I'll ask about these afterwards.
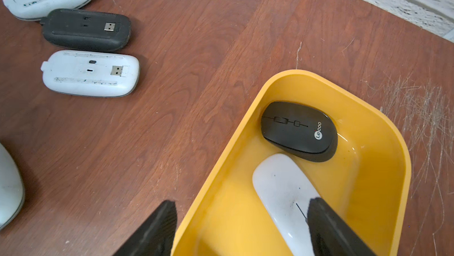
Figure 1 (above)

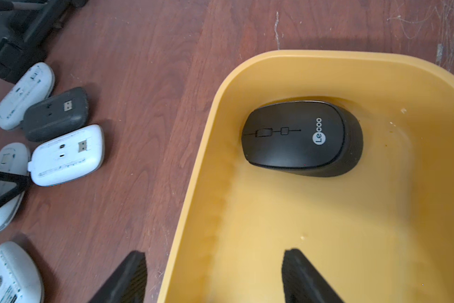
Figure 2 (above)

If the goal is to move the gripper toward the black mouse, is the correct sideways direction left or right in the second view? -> right
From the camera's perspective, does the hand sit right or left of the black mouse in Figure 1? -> left
